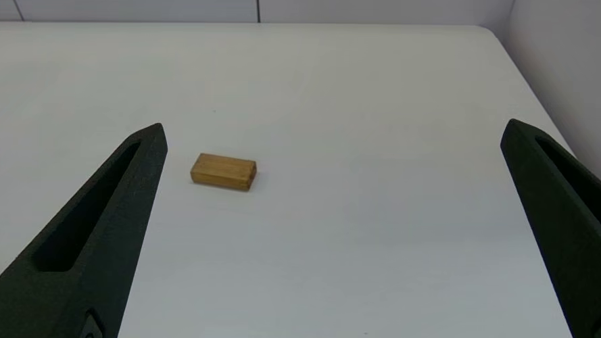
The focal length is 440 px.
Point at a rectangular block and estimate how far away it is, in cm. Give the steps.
Pixel: (218, 170)
Edges: (192, 167), (254, 176)
Size in the image = √((254 − 192)² + (176 − 167)²) = 63 px
True size ≈ 6.1 cm
Distance from the camera = focal length × true size ÷ size in the image = 440 × 6.1 ÷ 63 = 42.6 cm
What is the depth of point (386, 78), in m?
0.564
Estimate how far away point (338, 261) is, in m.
0.345
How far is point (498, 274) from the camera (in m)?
0.332
